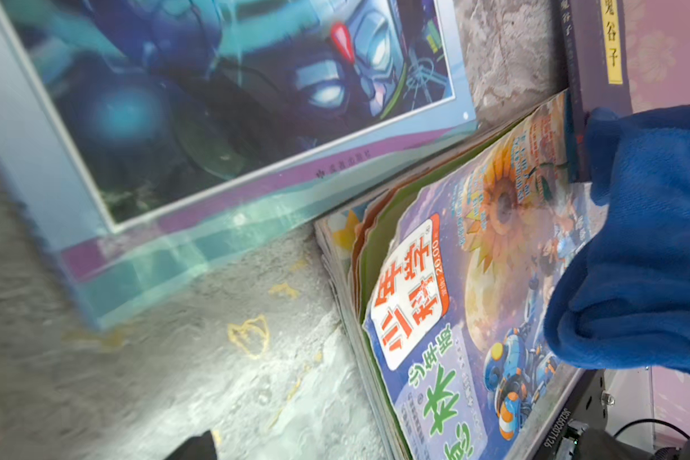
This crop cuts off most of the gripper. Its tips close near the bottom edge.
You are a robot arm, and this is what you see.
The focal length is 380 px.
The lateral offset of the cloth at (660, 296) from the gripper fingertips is 11.7 cm right.
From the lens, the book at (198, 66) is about 11.7 cm away.
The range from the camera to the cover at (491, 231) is 22.7 cm.
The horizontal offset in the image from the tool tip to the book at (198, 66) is 6.2 cm left.
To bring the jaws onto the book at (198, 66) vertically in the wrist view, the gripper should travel 7.9 cm up.
